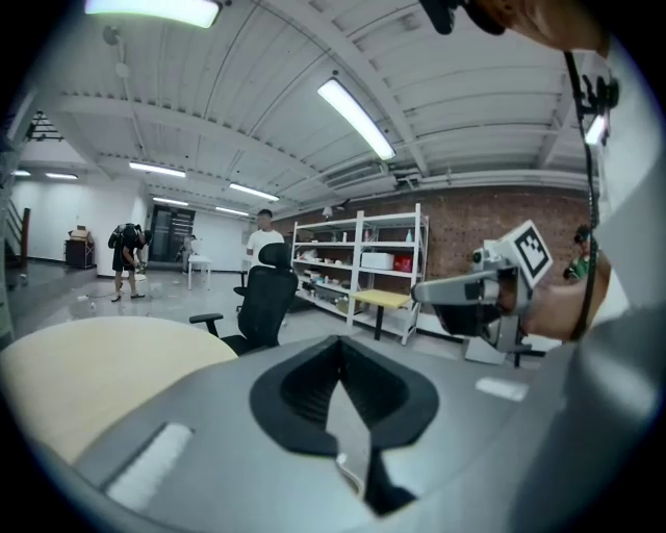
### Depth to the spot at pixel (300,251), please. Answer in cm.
around 402.0 cm

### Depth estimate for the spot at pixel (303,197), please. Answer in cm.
around 421.9 cm

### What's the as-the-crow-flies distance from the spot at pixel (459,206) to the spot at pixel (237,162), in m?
around 3.995 m

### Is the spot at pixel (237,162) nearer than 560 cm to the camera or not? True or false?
true

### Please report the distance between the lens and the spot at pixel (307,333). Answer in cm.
around 205.2 cm

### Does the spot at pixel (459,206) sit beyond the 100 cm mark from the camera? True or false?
true

